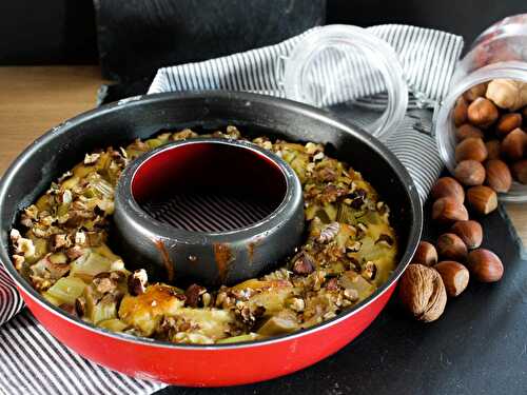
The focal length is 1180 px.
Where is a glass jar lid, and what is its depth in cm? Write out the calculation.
Position in the image: (348, 77)
Endpoints: (293, 48), (406, 107)
Size in the image = sqrt((406 - 293)^2 + (107 - 48)^2) = 127 px
Physical size: about 9.5 cm
Depth = focal length * physical size / size in the image = 1180 * 9.5 / 127 = 88.3 cm
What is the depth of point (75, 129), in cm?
74.9
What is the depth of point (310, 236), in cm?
71.7
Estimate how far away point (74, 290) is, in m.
0.673
